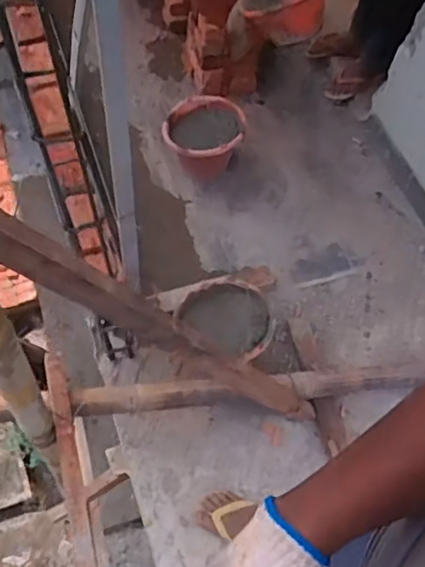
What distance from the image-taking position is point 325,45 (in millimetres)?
2050

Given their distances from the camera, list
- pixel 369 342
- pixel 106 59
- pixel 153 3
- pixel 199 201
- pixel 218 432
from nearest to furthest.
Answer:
1. pixel 106 59
2. pixel 218 432
3. pixel 369 342
4. pixel 199 201
5. pixel 153 3

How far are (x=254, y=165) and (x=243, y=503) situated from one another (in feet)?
3.36

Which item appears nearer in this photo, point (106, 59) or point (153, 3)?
point (106, 59)

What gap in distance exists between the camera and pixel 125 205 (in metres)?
1.32

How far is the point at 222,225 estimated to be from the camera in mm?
1836

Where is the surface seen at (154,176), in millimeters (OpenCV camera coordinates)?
(-179, -325, 1871)

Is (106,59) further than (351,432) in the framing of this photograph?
No

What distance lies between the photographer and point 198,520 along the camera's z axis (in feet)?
4.62

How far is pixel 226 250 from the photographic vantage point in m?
1.78

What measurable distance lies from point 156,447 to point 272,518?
1108mm

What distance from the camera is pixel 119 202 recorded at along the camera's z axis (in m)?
1.32

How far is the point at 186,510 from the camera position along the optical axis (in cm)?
144.4

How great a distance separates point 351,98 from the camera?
2.03 metres

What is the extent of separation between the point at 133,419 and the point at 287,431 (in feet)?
1.24

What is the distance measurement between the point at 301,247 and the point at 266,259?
0.11 meters

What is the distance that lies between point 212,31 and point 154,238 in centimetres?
72.6

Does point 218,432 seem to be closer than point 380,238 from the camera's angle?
Yes

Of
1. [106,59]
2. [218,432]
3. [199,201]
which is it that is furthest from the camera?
[199,201]

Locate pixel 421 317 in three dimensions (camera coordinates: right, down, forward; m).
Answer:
(0.566, 0.093, 1.706)

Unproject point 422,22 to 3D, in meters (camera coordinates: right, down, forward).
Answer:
(0.498, -0.620, 1.503)

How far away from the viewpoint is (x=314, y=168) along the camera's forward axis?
1.93 meters

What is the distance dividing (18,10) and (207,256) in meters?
1.40
